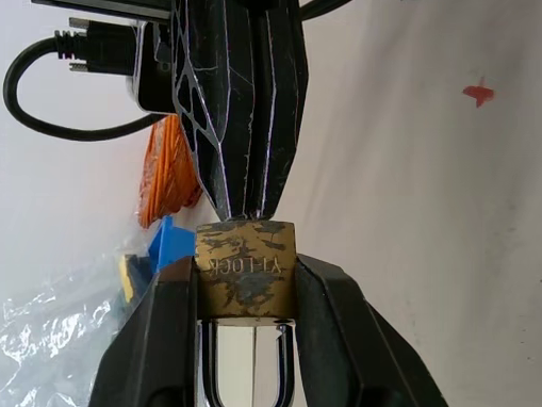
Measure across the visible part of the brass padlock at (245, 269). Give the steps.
Real span ~ 2.2 cm
Edge pixels: (245, 316), (246, 220)
Apparent span = sqrt((246 - 245)**2 + (316 - 220)**2) = 96 px
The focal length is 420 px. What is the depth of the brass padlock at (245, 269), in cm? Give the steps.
Distance from the camera = focal length * real span / apparent span = 420 * 2.2 / 96 = 9.6 cm
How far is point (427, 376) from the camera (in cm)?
6.2
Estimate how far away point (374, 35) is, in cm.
23.1
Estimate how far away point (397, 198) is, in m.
0.189
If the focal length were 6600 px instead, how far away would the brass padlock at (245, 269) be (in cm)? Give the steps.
Distance from the camera = focal length * real span / apparent span = 6600 * 2.2 / 96 = 151.3 cm
